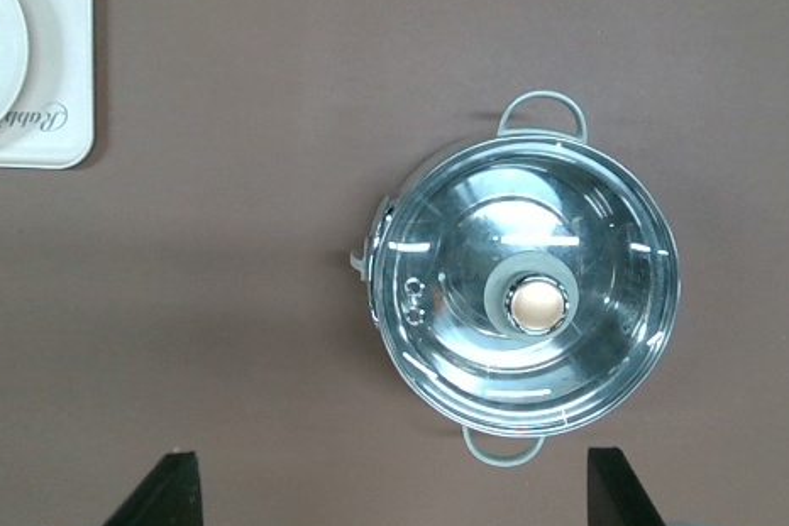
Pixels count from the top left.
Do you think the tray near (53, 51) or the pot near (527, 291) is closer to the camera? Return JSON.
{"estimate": "pot"}
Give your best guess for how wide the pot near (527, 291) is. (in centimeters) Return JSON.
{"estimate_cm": 24.2}
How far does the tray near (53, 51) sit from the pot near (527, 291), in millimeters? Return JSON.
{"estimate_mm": 497}
